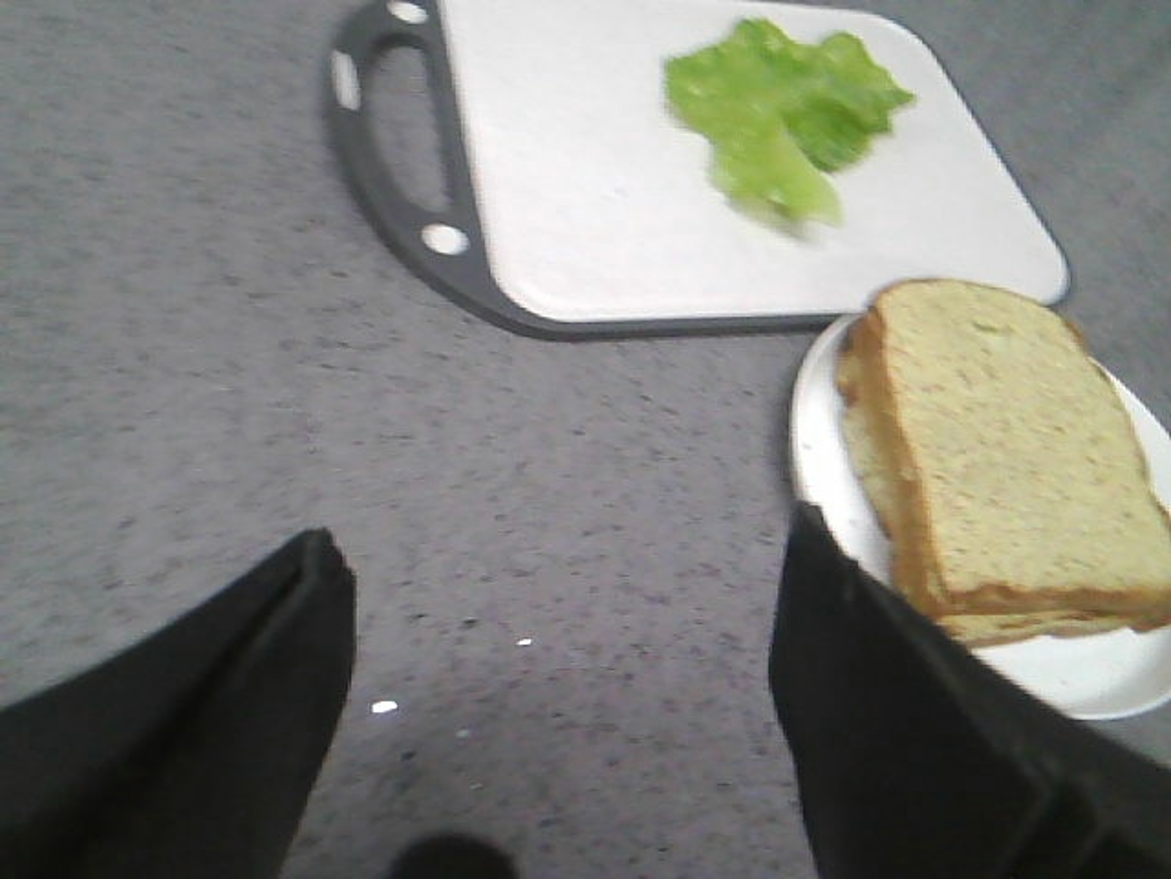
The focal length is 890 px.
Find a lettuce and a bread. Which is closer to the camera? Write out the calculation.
Lettuce: at (791, 110), depth: about 44.8 cm
Bread: at (998, 458), depth: about 32.4 cm
Comparison: 32.4 < 44.8
Answer: bread
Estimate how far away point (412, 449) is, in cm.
31.2
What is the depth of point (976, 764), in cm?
7.6
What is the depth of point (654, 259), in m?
0.39
